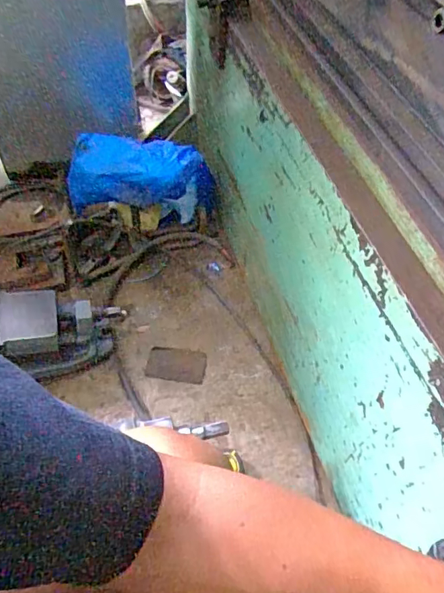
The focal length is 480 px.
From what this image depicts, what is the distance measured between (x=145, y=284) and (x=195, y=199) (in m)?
0.237

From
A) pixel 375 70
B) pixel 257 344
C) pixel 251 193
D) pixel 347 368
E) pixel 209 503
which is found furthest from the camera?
pixel 257 344

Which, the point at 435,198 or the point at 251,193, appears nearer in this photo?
the point at 435,198

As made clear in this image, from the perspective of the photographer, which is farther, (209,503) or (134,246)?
(134,246)

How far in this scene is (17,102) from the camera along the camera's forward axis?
3.833 ft

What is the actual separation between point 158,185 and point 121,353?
36.7 cm

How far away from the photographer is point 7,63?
108.6cm

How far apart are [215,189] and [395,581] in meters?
0.949

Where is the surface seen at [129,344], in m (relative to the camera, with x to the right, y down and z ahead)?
(-0.196, 0.102, 1.033)

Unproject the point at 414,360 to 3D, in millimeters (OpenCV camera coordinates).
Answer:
(203, 67, 512)

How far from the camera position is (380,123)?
582mm

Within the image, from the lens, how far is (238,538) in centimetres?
29.3

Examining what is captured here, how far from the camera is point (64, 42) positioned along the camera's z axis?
1.049 metres

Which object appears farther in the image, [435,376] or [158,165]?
[158,165]

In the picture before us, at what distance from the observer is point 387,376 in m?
0.577

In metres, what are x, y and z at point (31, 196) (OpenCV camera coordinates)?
(-0.493, -0.259, 1.256)

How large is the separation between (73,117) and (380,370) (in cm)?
100.1

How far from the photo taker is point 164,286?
3.753 feet

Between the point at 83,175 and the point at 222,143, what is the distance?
1.033 feet

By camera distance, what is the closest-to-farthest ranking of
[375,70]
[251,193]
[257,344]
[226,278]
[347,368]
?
[375,70], [347,368], [251,193], [257,344], [226,278]

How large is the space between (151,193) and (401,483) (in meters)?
0.749

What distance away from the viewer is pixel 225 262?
1.179 meters

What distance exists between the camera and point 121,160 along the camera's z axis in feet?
3.357
